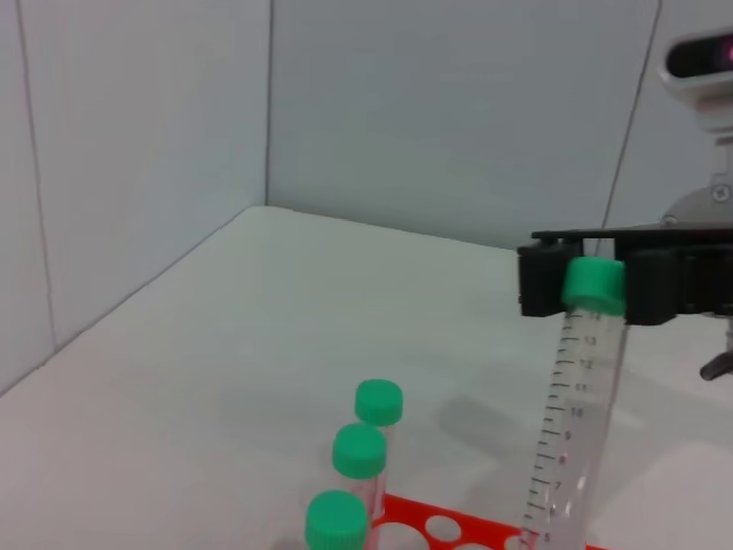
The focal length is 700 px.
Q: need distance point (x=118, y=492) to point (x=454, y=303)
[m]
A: Around 0.345 meters.
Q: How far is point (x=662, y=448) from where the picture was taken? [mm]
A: The depth is 478 millimeters.
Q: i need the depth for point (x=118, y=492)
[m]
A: I'd estimate 0.387 meters.
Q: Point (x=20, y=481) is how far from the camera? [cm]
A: 38.6 centimeters.
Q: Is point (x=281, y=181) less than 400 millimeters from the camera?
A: no
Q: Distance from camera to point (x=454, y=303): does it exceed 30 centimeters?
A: yes
